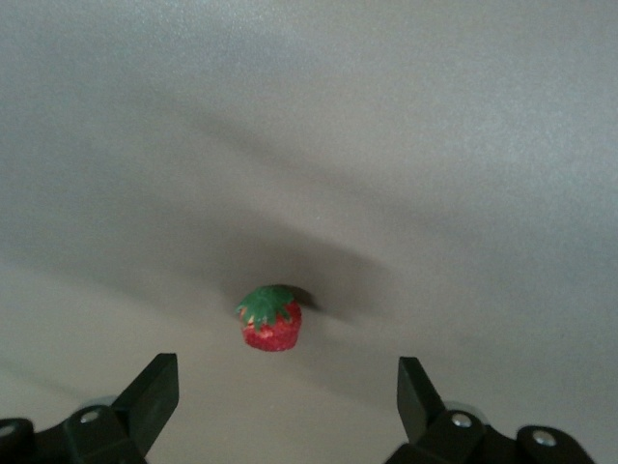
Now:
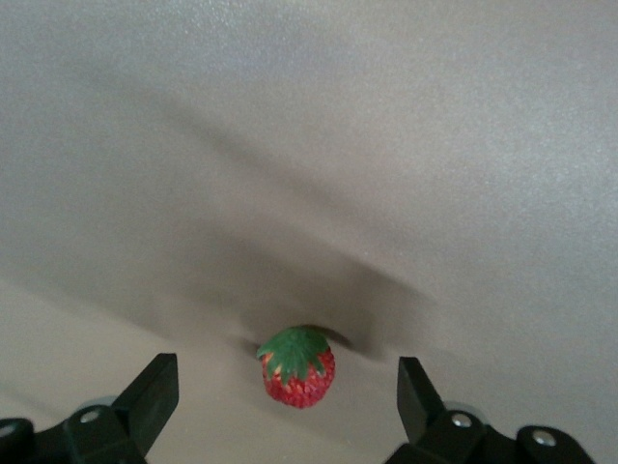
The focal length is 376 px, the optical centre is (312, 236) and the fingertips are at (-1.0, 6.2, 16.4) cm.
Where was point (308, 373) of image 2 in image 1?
[276, 320]
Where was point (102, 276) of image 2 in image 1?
[98, 258]
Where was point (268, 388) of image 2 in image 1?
[245, 336]
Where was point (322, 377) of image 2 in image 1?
[288, 323]
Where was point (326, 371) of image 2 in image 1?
[292, 319]
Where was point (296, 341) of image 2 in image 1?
[266, 296]
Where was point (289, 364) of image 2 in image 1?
[259, 314]
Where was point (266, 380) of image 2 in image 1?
[242, 331]
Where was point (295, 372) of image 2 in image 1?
[265, 320]
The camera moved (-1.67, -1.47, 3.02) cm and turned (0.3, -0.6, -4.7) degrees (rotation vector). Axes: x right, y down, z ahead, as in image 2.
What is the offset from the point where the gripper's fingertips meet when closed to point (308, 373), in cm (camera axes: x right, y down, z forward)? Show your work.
Same point in image 1: (276, 320)
Lens distortion: small
Corrected for the turn = (276, 320) rotated by (-0.3, 0.6, 4.7) degrees = (273, 319)
Parallax in y = 319 - 373 = -54 px
Pixels from centre = 319 - 236 = 83 px
Depth = (focal length * move down - pixels from centre * move ahead) / parallax = (376 * (-1.47) - 83 * 3.02) / (-54) = (-552.72 - 250.66) / (-54) = -803.38 / (-54) = 14.9 cm
Right of the camera = (x - centre x) * depth / focal length = (308 - 312) * 14.9 / 376 = -0.2 cm
Down from the camera = (y - centre y) * depth / focal length = (373 - 236) * 14.9 / 376 = 5.4 cm
Offset = (right, down, depth) - fingertips = (-0.2, 5.4, 14.9) - (-1.0, 6.2, 16.4) = (0.8, -0.8, -1.5) cm
Between the fingers? yes
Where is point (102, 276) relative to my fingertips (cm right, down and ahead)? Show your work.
Same point in image 1: (98, 258)
Lens distortion: small
Corrected for the turn = (98, 258) rotated by (-0.3, 0.6, 4.7) degrees = (102, 242)
Parallax in y = 242 - 276 = -34 px
Pixels from centre = 242 - 236 = 6 px
Depth = (focal length * move down - pixels from centre * move ahead) / parallax = (376 * (-1.47) - 6 * 3.02) / (-34) = (-552.72 - 18.12) / (-34) = -570.84 / (-34) = 16.8 cm
Right of the camera = (x - centre x) * depth / focal length = (102 - 312) * 16.8 / 376 = -9.4 cm
Down from the camera = (y - centre y) * depth / focal length = (276 - 236) * 16.8 / 376 = 1.8 cm
Offset = (right, down, depth) - fingertips = (-9.4, 1.8, 16.8) - (-1.0, 6.2, 16.4) = (-8.4, -4.4, 0.4) cm
Between the fingers? no
